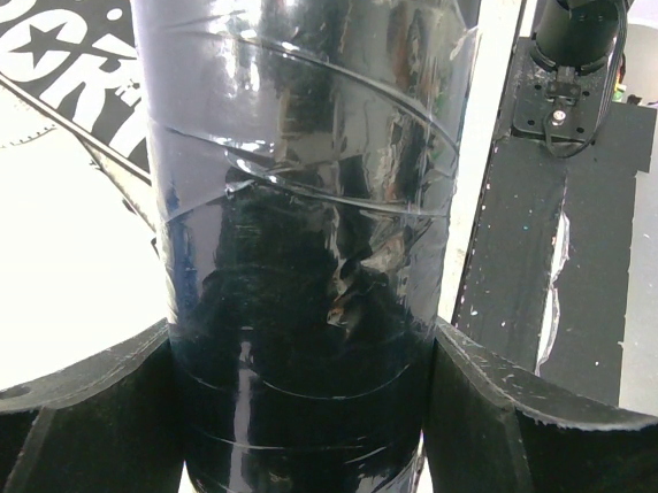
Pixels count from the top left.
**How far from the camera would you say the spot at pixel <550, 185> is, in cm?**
Its depth is about 37.2 cm.

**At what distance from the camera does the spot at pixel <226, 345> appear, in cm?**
About 8.6 cm from the camera.

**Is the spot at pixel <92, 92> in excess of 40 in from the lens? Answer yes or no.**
No

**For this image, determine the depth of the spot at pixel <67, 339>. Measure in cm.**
Somewhere near 38.2 cm.

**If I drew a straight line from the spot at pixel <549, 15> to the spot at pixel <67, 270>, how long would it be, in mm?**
Best guess: 479 mm.

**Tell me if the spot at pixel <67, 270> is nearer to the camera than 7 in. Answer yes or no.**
No

